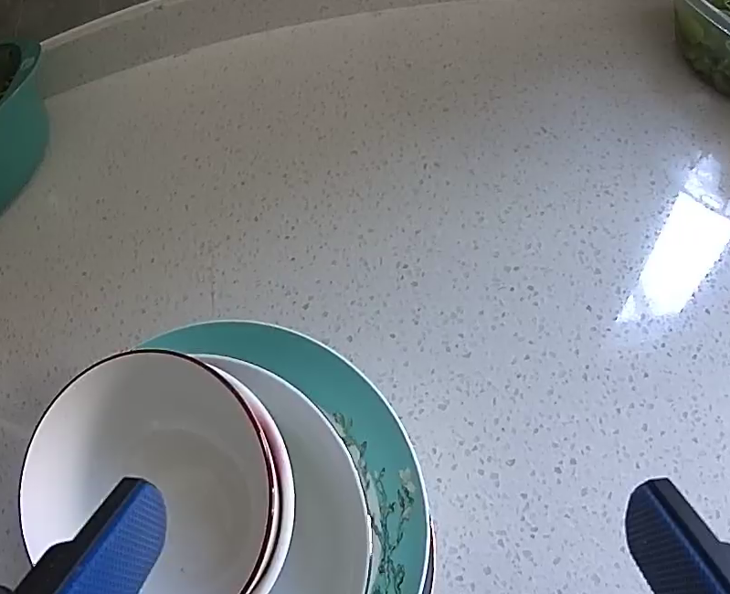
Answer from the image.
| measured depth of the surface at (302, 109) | 15.6 inches |
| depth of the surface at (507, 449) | 10.3 inches |
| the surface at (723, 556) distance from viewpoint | 2.8 inches |
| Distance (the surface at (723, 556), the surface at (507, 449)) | 7.6 inches |
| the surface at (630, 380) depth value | 10.5 inches |
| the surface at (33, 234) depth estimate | 15.1 inches |
